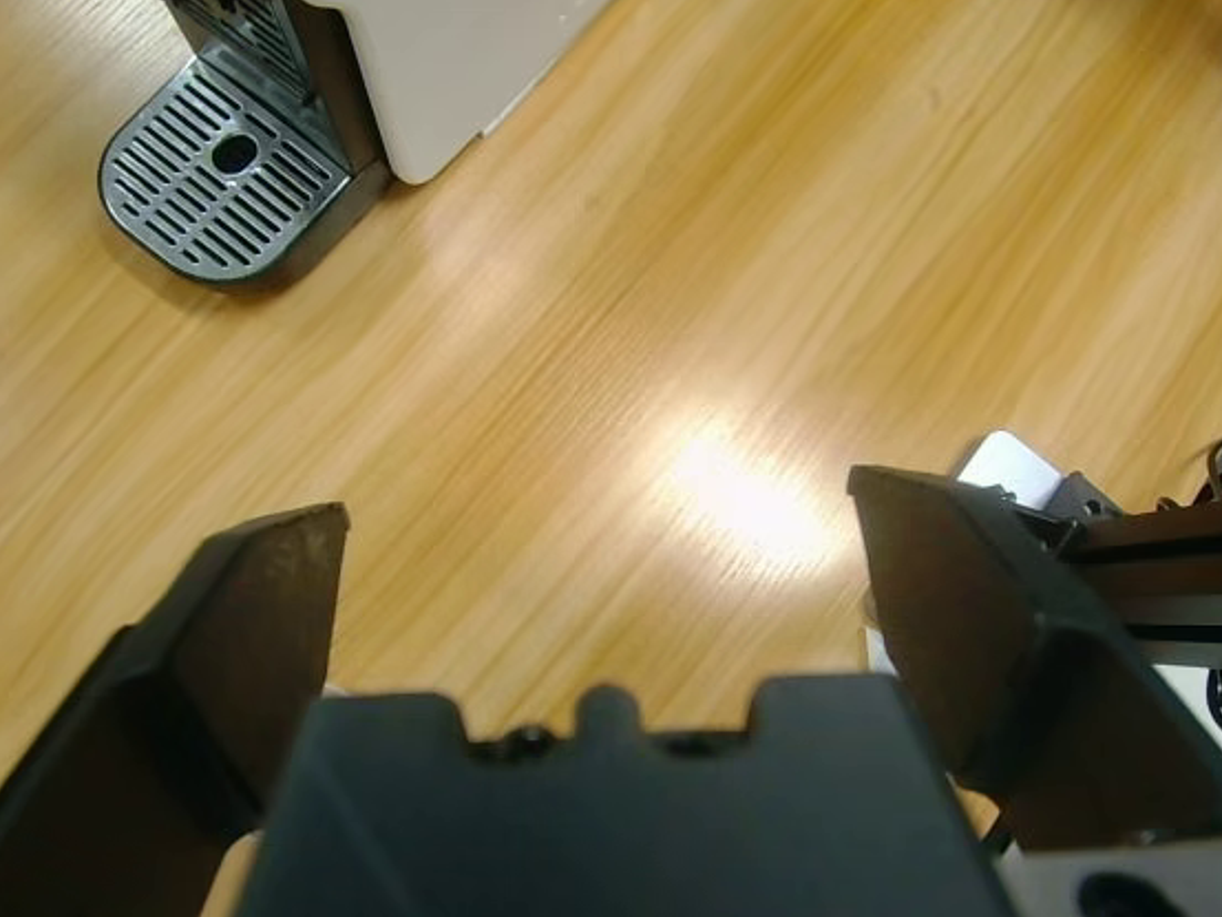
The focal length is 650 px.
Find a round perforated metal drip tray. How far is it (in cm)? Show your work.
Pixel: (208, 177)
Edges: (133, 118), (290, 243)
Size in the image = sqrt((290 - 133)^2 + (243 - 118)^2) = 201 px
Actual size: about 8.1 cm
Depth = focal length * actual size / size in the image = 650 * 8.1 / 201 = 26.2 cm
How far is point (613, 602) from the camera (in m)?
0.293
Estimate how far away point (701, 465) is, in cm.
30.3
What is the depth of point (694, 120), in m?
0.317
